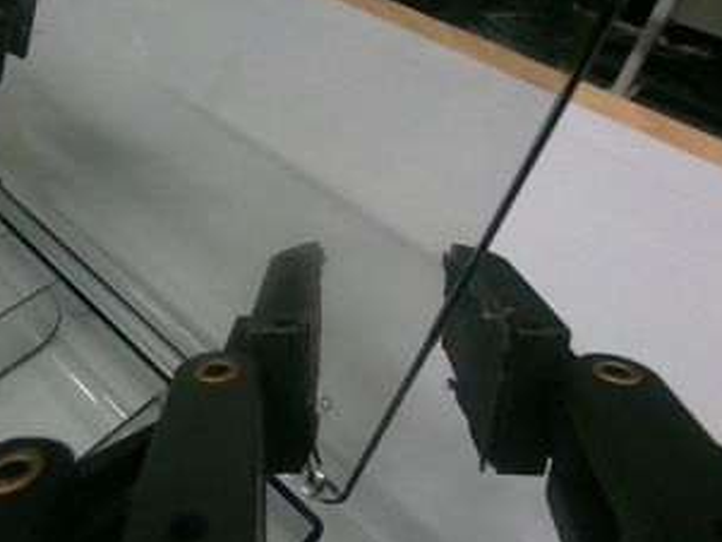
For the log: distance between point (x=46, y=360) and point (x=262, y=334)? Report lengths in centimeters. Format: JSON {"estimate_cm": 14.2}
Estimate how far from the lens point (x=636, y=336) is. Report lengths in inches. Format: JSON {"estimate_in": 8.5}
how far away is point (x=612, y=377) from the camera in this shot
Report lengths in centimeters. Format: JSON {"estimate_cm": 7.1}
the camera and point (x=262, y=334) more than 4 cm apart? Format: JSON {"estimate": true}
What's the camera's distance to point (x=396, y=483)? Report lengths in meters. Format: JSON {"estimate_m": 0.167}
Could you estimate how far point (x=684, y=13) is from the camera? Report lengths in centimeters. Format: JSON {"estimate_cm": 137.1}
